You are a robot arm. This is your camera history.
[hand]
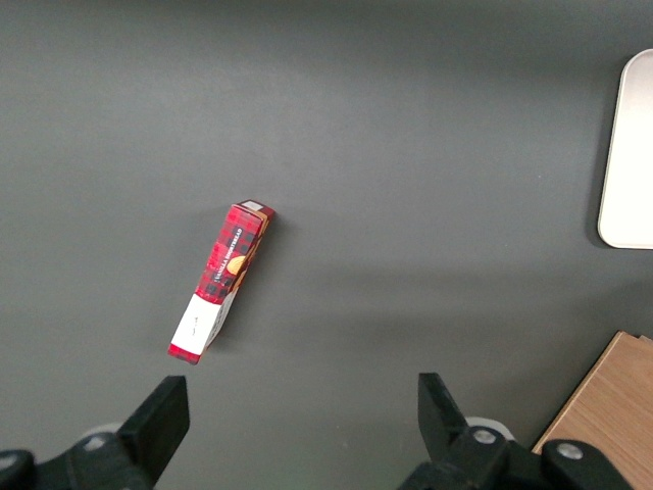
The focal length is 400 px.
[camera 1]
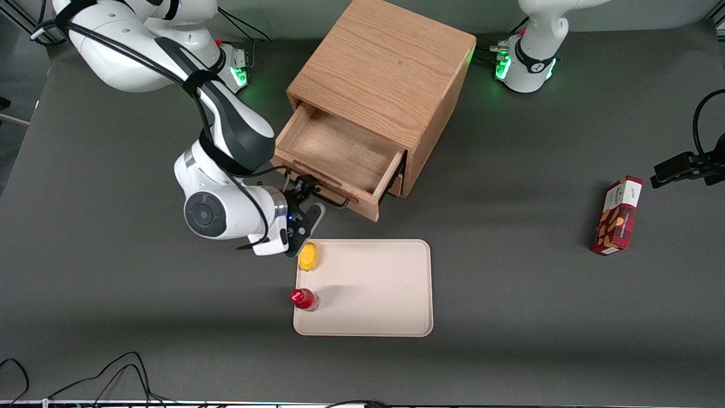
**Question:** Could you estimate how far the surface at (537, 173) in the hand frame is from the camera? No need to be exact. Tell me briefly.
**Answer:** Roughly 56 cm.

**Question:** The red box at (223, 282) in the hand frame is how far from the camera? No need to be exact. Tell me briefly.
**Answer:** Estimated at 48 cm.

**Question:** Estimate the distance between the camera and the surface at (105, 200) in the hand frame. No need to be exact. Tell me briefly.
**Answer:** 55 cm, roughly.

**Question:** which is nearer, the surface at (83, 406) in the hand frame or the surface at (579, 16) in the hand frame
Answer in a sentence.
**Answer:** The surface at (579, 16) in the hand frame sits closer.

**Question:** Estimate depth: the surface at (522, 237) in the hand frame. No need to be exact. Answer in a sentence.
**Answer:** I'd say 57 cm.

